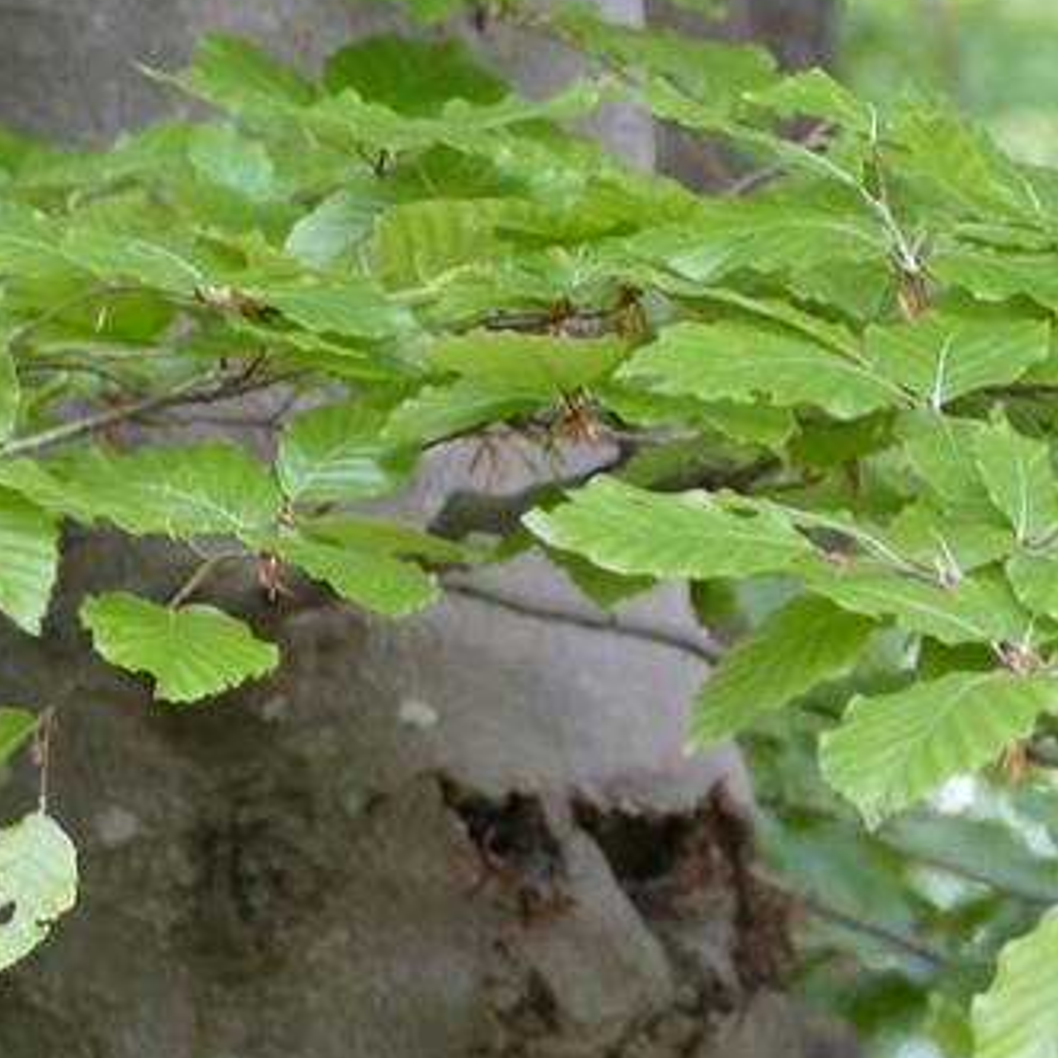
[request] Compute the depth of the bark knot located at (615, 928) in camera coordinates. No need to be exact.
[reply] 1.5 m.
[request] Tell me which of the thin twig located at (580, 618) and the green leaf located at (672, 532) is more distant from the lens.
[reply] The thin twig.
